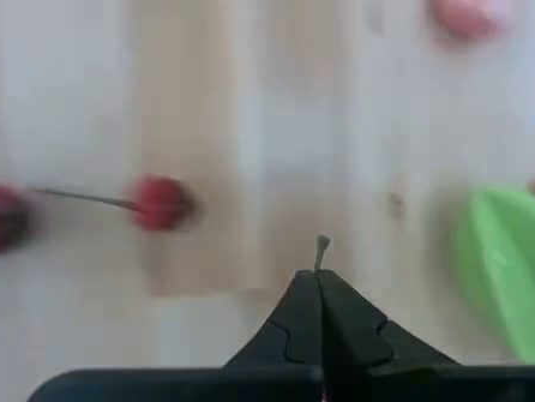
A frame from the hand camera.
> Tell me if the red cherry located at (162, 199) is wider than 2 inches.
no
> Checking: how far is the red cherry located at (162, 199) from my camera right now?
about 128 millimeters
